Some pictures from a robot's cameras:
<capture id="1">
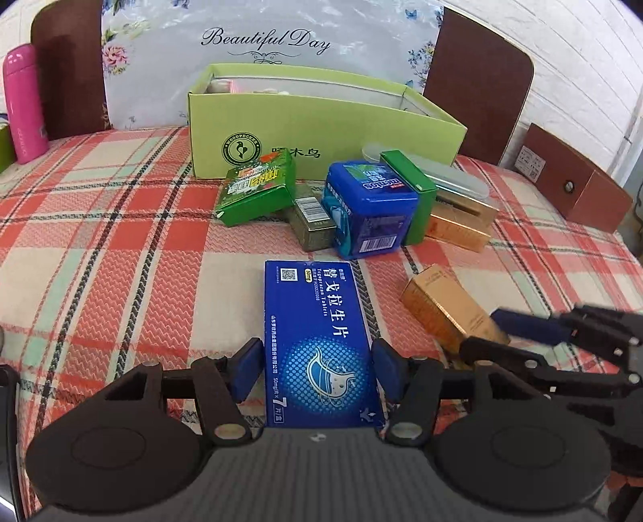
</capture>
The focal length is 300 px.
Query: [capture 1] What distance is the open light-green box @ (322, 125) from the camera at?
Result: 24.9 centimetres
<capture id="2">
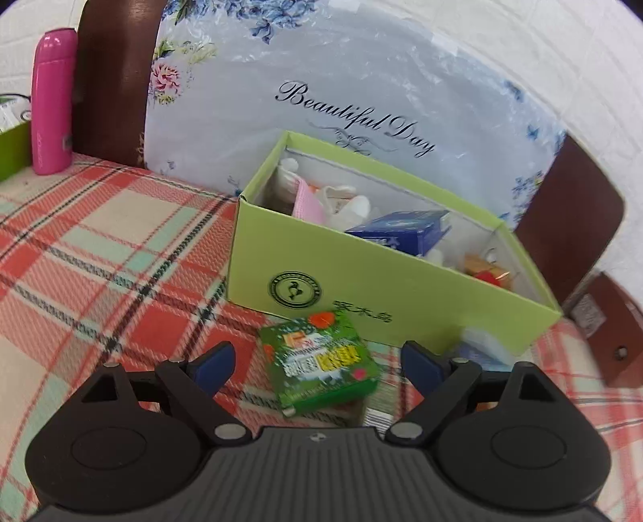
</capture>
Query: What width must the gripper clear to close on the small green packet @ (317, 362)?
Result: 6.2 centimetres
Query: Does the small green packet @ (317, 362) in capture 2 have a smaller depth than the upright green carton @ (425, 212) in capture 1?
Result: yep
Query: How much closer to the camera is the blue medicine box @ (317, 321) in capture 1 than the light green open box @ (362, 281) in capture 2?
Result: 3.7 centimetres
